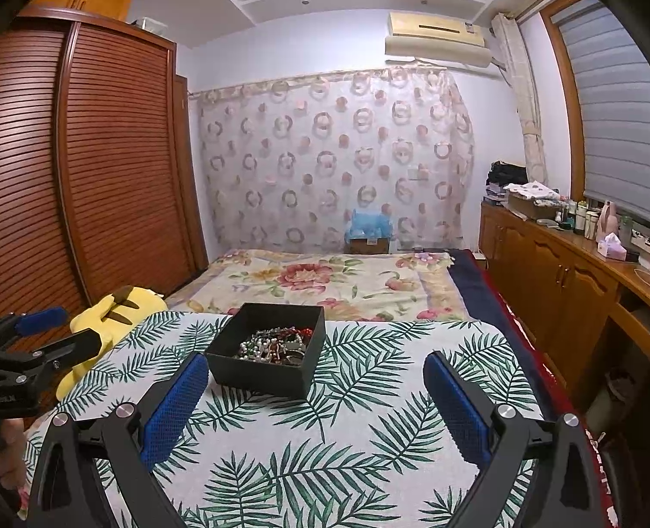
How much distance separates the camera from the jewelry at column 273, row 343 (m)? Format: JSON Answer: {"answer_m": 0.36}
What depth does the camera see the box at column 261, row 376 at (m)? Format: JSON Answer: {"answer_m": 0.28}
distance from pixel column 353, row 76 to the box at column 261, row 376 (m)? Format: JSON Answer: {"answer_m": 2.20}
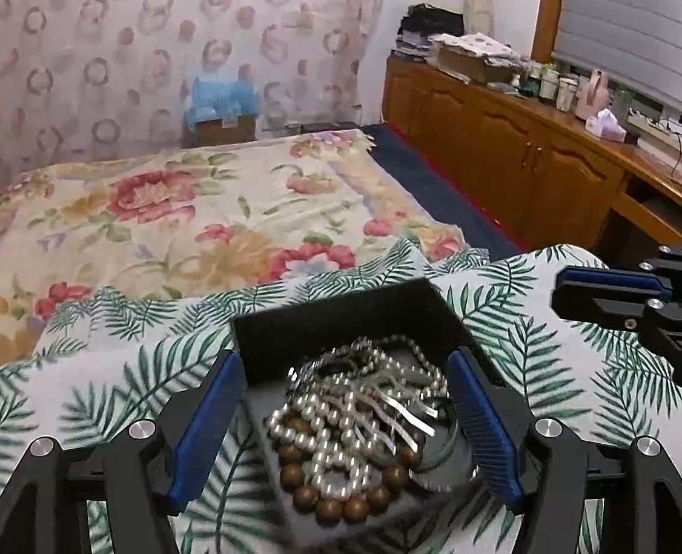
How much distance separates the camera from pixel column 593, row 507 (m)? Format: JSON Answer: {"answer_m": 0.17}
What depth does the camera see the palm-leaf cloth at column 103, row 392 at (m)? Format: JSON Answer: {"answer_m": 0.20}
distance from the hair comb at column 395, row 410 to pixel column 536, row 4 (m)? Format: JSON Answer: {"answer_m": 2.06}
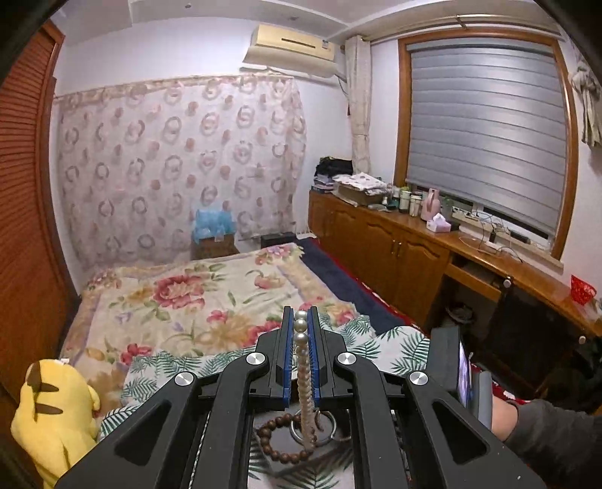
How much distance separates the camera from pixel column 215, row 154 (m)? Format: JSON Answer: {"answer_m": 1.71}
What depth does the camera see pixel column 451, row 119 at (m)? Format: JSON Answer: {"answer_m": 1.25}
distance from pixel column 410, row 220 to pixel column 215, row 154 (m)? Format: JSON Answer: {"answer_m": 1.63}
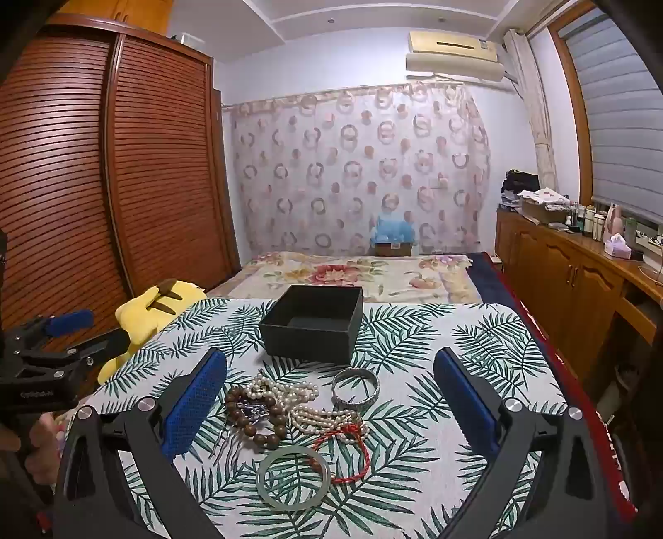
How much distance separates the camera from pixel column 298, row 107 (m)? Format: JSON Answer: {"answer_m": 1.87}
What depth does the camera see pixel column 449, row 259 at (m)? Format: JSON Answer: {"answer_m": 1.40}
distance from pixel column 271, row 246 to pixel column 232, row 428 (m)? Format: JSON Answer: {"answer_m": 2.29}
